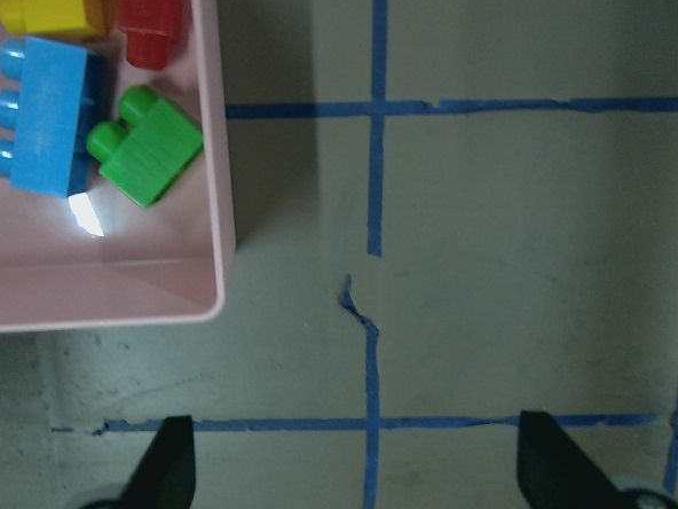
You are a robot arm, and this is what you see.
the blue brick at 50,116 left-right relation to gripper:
left
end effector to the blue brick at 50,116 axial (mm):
179
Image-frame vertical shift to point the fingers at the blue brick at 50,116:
up
